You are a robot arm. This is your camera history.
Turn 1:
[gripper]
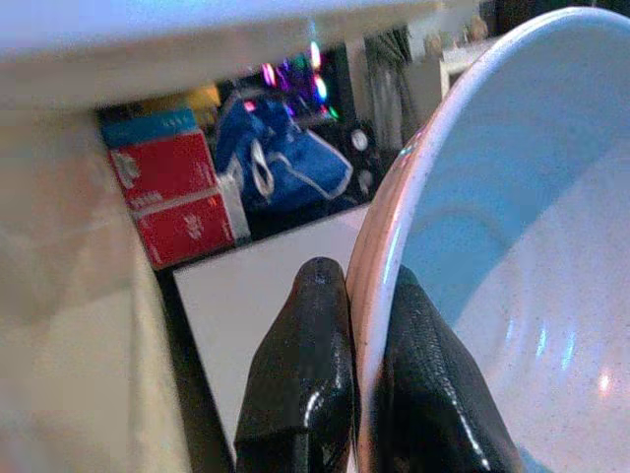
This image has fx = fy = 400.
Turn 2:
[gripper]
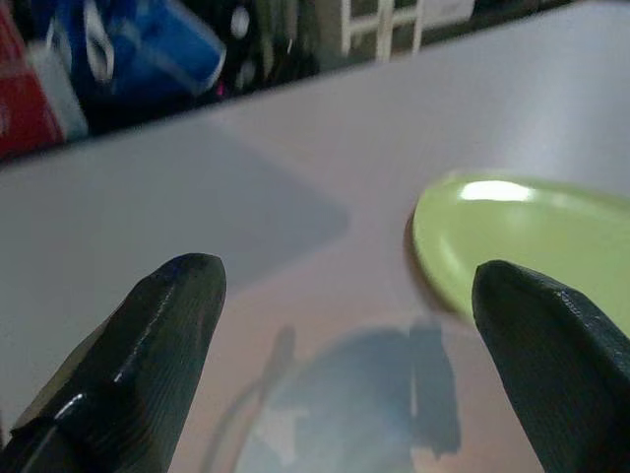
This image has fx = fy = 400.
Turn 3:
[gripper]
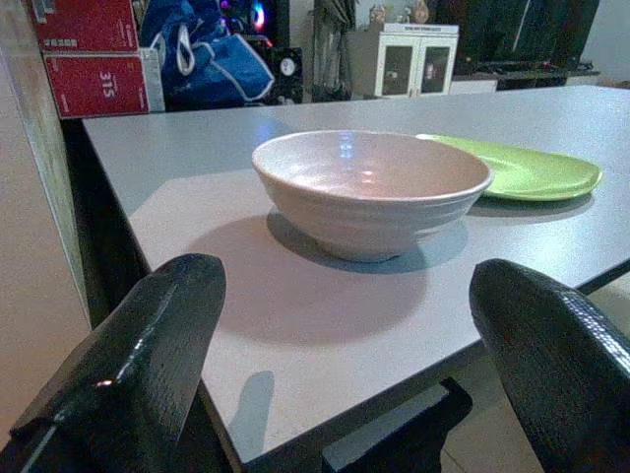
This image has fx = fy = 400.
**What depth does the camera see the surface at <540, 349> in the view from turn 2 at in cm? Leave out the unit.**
7.5

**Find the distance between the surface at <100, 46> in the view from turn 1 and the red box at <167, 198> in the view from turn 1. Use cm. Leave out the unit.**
64.4

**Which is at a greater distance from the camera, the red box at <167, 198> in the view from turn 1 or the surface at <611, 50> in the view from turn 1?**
red box at <167, 198> in the view from turn 1

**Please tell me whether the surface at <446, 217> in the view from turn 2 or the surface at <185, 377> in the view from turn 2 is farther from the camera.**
surface at <446, 217> in the view from turn 2

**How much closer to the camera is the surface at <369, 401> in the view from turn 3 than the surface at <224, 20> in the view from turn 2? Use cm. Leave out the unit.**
74.3

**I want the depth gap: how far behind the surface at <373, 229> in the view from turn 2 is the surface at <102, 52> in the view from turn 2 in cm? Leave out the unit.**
24.4

